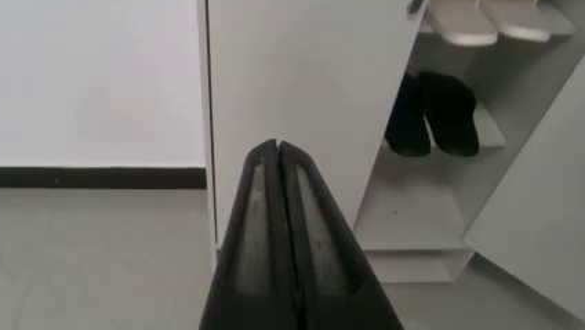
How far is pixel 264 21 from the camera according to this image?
0.486 metres

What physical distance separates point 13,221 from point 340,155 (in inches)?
29.65

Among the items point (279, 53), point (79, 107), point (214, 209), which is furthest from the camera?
point (79, 107)

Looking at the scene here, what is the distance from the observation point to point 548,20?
0.611 m

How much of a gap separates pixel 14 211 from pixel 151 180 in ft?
1.027

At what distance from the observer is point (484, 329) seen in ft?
3.022

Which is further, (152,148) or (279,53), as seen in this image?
(152,148)

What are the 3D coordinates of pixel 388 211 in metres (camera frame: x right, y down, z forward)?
(0.184, 0.092, 0.915)

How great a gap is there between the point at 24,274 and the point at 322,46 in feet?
2.498

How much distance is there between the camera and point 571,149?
0.669m

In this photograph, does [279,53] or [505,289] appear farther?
[505,289]

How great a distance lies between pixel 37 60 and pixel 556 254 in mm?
939

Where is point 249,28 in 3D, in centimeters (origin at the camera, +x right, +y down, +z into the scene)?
(-4.8, -14.6, 48.8)

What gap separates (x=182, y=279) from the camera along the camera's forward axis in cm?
90.3

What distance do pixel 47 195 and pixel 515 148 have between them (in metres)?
0.946

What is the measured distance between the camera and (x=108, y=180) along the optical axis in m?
1.007

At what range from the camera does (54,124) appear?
89.0 centimetres

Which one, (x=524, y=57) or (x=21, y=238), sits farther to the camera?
(x=21, y=238)

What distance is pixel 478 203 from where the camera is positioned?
2.795 feet

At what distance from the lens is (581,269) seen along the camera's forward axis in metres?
0.750

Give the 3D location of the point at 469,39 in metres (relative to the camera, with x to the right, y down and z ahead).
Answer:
(0.204, -0.146, 0.559)

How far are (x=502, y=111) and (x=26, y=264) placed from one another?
94.2 cm

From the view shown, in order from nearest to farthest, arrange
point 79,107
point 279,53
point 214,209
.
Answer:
point 279,53 < point 214,209 < point 79,107
